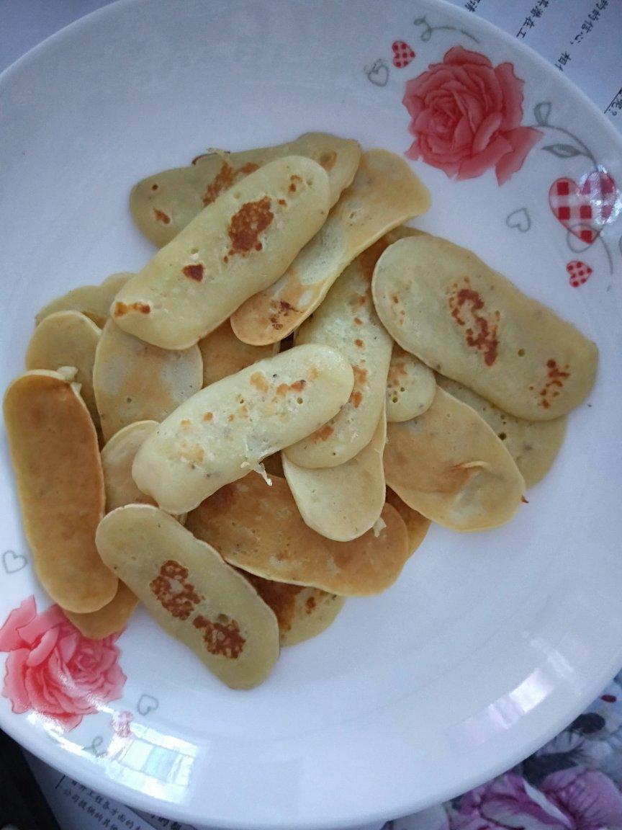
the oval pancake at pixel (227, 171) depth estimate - 12.6 in.
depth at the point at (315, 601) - 12.8 in.
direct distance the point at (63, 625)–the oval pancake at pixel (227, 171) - 5.9 in.
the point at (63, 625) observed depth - 12.7 in.
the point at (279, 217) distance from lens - 12.0 in.
